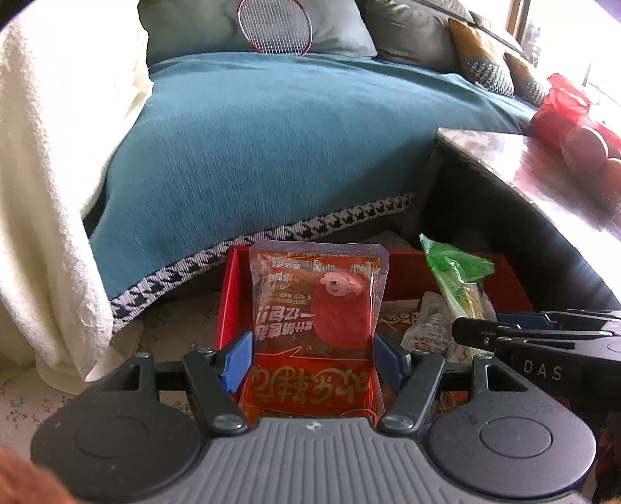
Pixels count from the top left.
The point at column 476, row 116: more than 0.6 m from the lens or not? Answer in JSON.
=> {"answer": false}
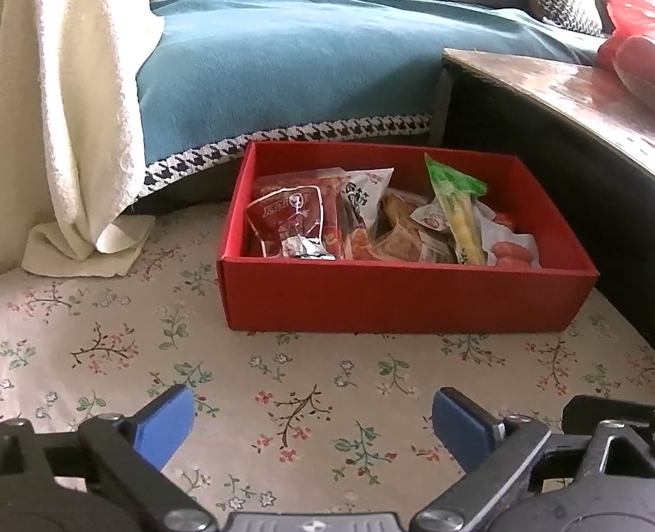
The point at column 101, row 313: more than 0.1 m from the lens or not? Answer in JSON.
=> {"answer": true}
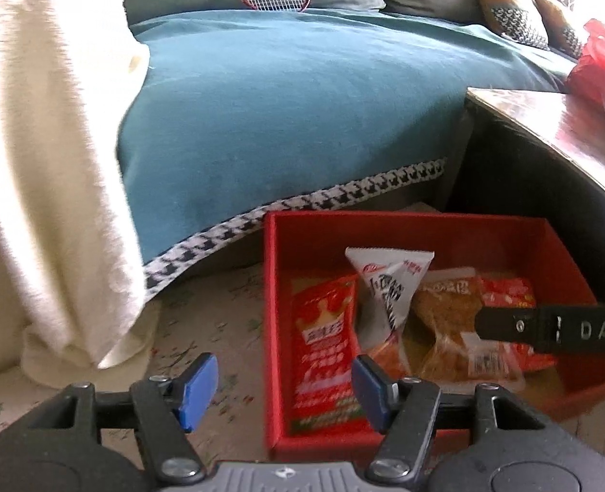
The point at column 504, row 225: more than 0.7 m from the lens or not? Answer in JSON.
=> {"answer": false}
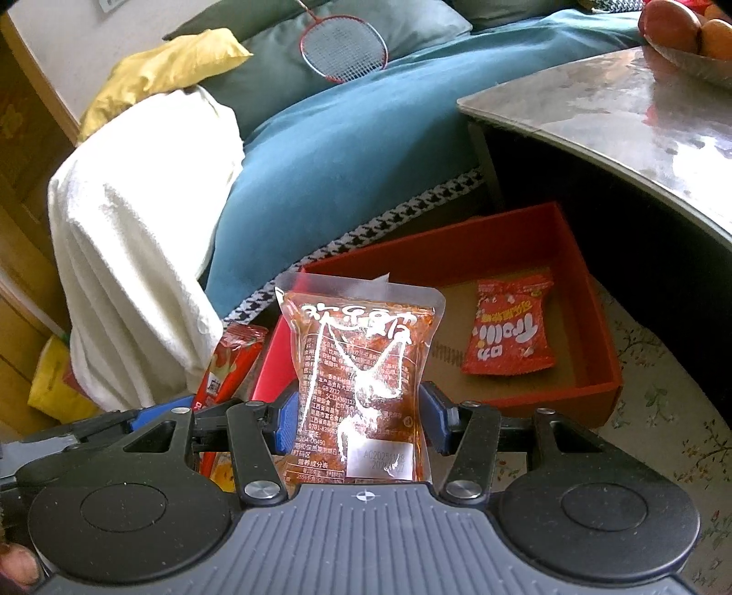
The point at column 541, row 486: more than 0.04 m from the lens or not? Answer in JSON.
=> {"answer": true}
